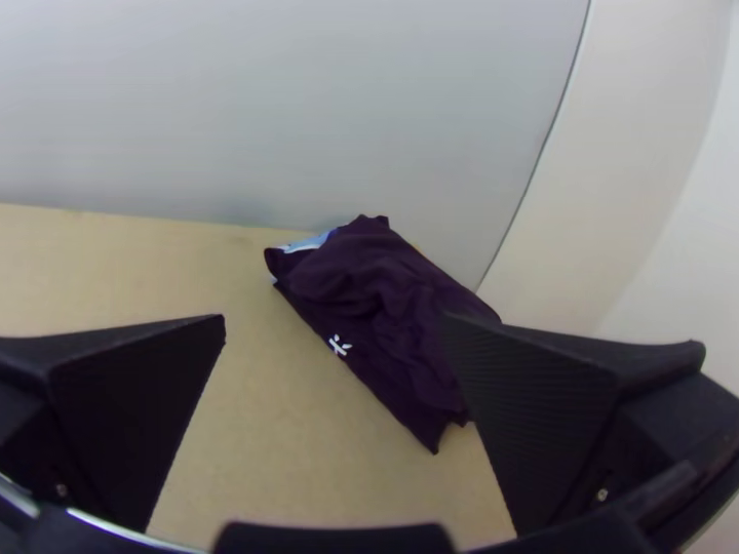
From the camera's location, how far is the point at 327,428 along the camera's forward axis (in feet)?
1.08

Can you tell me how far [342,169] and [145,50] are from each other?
1.277 feet

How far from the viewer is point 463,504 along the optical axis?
0.954 ft

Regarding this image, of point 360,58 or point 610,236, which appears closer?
point 360,58

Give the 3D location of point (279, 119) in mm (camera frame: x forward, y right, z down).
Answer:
(501, -139, -246)

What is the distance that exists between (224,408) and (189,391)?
26.4 centimetres

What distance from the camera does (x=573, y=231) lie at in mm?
691

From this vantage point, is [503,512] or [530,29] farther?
[530,29]

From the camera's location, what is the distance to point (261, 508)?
0.803 feet

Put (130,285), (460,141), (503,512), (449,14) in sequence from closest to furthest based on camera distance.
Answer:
(503,512), (130,285), (449,14), (460,141)

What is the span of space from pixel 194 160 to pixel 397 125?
349mm

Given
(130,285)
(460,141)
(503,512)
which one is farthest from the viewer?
(460,141)

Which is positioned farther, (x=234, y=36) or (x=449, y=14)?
(x=449, y=14)

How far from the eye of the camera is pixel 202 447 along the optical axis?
26.9cm

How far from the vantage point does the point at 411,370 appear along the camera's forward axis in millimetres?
323

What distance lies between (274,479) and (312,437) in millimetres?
59

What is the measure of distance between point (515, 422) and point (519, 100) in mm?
696

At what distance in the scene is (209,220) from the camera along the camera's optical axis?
573 mm

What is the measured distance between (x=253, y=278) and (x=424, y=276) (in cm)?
22.8

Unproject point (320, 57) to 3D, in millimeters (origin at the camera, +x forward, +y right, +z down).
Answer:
(454, -68, -328)

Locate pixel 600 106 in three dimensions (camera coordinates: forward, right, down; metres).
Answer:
(0.555, 0.496, -0.333)

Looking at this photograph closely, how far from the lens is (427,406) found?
0.32m

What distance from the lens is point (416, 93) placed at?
0.54m
